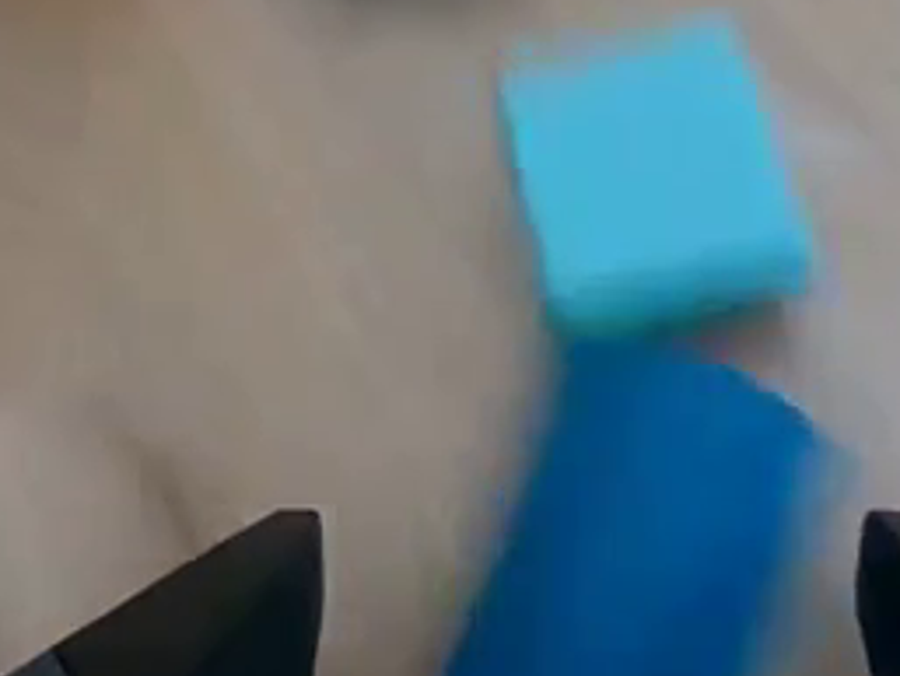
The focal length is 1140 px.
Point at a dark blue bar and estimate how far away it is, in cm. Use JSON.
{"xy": [579, 649], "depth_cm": 11.1}
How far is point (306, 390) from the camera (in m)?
0.146
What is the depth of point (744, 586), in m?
0.116
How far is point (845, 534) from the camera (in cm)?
13.0
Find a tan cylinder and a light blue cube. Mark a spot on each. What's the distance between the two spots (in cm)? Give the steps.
Tan cylinder: at (5, 523), depth ≈ 11.9 cm
Light blue cube: at (660, 166), depth ≈ 12.7 cm
Offset across the image ≈ 8.0 cm
Depth offset = 12.7 - 11.9 = 0.8 cm
Distance = √(offset across the image² + depth offset²) = √(8.0² + 0.8²) = 8.0 cm
